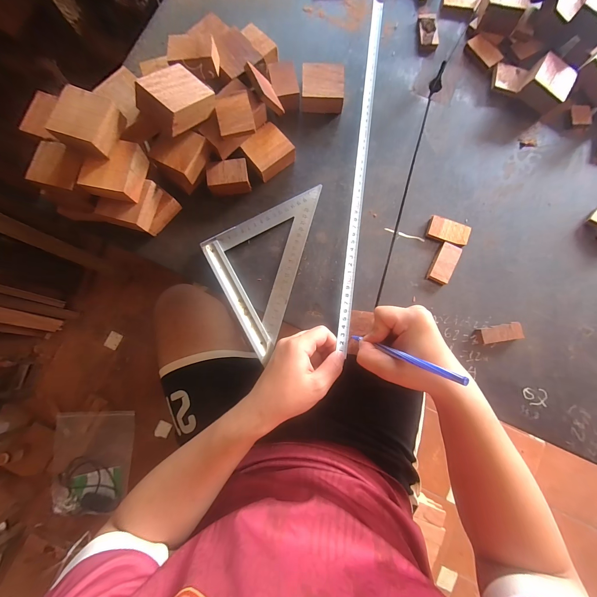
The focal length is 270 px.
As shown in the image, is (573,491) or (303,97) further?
(573,491)

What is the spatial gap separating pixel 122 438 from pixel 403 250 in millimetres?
1349

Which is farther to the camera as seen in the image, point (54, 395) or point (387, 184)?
point (54, 395)

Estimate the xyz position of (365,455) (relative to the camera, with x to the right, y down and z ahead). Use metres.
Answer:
(0.107, 0.252, 0.433)

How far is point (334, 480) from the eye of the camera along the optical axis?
36.6cm

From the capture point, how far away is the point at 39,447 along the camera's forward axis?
1155mm

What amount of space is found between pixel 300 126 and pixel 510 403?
0.488m

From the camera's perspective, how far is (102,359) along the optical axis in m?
1.181

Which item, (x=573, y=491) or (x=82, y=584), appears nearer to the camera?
(x=82, y=584)

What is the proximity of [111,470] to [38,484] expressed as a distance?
0.277 meters

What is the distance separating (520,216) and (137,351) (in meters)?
1.403

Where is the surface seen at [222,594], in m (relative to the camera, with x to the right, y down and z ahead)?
(-0.063, 0.246, 0.224)

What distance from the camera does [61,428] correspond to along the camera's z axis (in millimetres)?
1079

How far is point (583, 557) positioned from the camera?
1125mm

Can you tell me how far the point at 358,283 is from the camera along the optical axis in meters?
0.375

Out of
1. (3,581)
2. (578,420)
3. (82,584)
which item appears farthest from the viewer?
(3,581)

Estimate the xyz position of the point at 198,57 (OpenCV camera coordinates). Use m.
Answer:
(-0.122, -0.295, 0.330)

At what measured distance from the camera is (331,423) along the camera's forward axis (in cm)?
45.7

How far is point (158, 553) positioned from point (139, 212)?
385 millimetres

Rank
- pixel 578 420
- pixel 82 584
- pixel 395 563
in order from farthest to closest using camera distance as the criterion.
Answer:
pixel 578 420, pixel 395 563, pixel 82 584

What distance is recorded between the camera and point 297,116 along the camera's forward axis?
0.411 meters

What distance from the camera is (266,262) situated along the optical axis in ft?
1.240

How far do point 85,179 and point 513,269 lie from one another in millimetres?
553
